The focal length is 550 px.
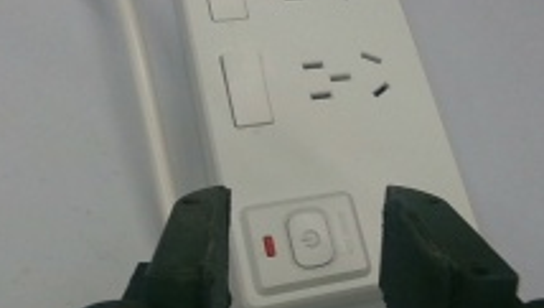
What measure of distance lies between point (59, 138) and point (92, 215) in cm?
3.3

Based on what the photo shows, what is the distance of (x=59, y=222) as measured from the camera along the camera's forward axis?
19.2 centimetres

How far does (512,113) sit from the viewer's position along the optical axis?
24.3 cm

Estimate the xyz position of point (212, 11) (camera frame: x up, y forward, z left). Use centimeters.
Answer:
(5.2, 20.9, 2.2)

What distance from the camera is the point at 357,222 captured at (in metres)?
0.182

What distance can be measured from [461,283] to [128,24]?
161 millimetres

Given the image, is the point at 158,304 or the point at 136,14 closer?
the point at 158,304

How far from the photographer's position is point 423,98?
0.682ft

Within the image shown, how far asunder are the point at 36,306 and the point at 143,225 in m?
0.045

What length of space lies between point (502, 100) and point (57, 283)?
0.641 feet

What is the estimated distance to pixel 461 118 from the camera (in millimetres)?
238

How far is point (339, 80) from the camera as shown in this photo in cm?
20.5

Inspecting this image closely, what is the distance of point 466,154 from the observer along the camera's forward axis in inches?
9.08

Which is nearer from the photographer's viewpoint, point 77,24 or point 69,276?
point 69,276

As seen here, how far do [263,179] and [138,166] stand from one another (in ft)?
0.170

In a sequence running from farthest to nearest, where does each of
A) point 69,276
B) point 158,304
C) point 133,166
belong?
point 133,166, point 69,276, point 158,304

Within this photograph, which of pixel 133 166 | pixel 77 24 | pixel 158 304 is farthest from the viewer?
pixel 77 24

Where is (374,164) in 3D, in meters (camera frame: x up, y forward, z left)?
(-0.004, 0.193, -0.036)

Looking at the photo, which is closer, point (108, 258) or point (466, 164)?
point (108, 258)

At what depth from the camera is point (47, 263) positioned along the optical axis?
0.609 feet

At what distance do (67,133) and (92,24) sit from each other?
50 millimetres

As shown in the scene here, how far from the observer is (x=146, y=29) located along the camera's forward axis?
231 mm

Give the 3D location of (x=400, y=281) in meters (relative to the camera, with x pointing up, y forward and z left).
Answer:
(-0.022, 0.094, -0.022)
